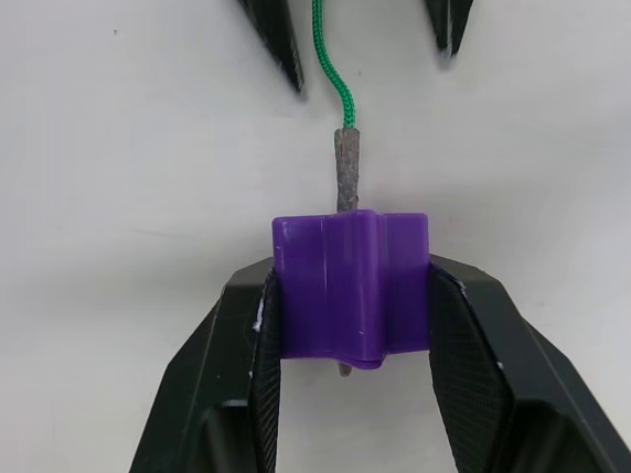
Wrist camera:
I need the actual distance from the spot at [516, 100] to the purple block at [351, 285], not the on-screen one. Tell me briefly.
Roughly 66mm in a straight line.
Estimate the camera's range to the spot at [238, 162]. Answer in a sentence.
The spot at [238, 162] sits about 105mm away.
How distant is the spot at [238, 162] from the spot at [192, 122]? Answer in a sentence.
I'd say 15mm.
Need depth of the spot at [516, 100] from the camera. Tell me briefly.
Maybe 108mm.
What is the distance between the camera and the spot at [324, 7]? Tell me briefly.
107mm.
